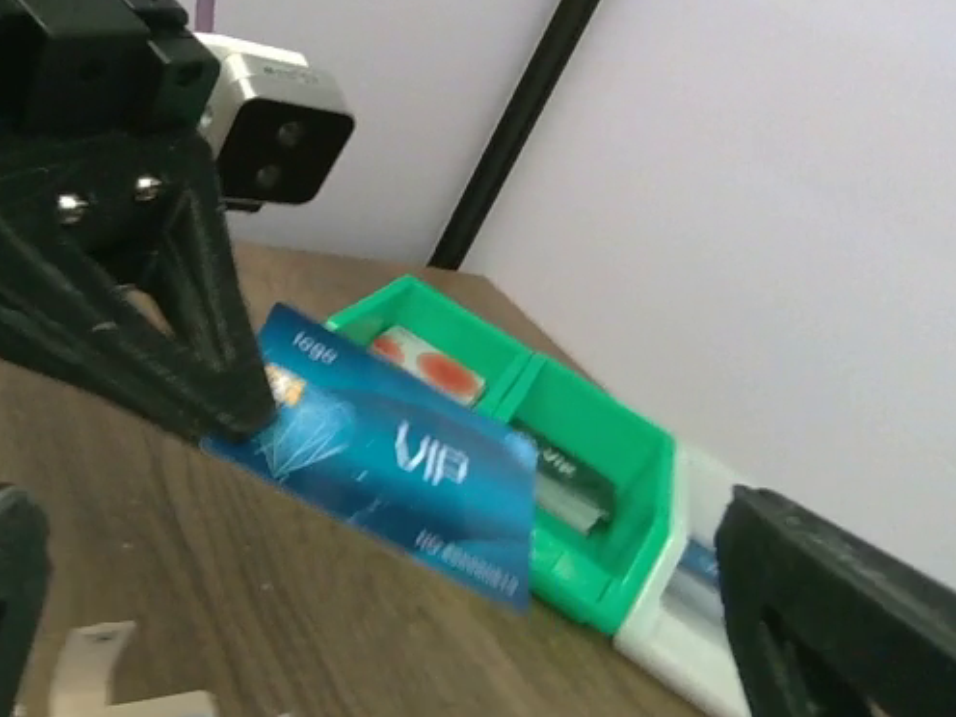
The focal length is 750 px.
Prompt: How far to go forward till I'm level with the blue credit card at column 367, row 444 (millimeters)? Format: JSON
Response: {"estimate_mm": 75}

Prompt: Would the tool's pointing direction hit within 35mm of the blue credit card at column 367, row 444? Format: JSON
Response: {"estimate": false}

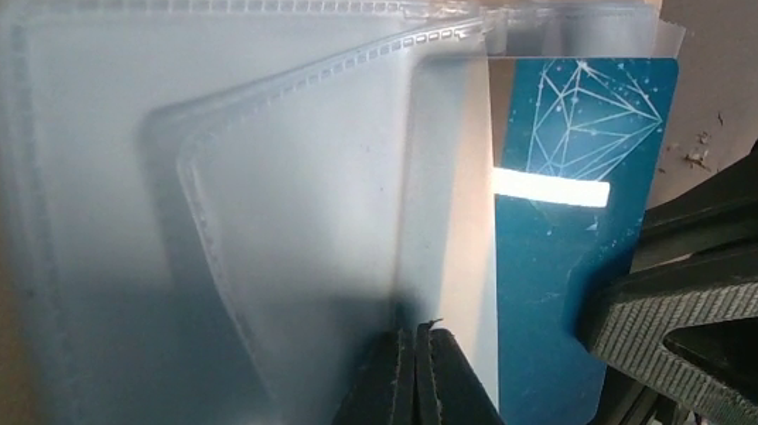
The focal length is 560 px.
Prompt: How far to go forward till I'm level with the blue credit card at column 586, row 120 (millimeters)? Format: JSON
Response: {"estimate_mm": 17}

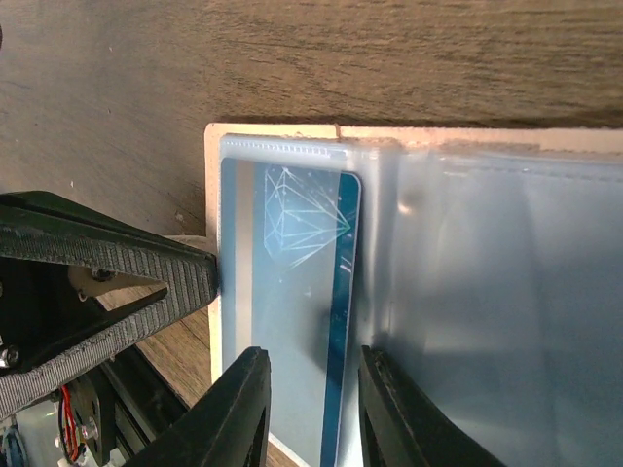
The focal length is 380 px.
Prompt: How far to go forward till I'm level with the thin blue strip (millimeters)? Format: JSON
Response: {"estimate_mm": 13}

